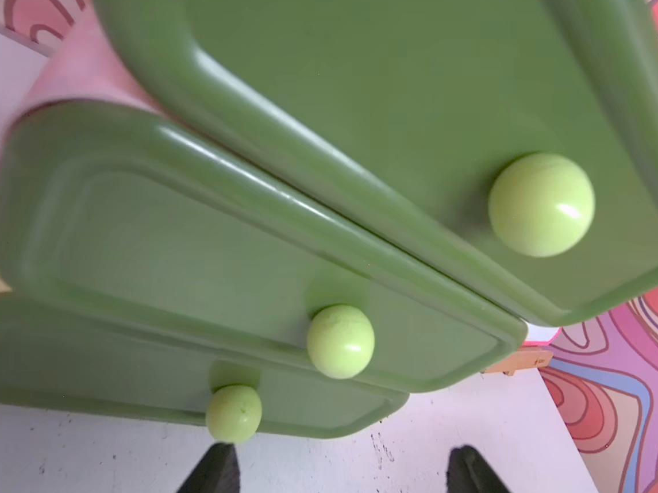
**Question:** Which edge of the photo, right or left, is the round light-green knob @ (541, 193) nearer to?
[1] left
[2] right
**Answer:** [2] right

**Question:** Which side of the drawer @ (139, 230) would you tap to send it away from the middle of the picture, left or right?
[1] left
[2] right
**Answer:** [2] right

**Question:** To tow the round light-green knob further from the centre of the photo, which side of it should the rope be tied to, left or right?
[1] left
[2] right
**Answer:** [2] right

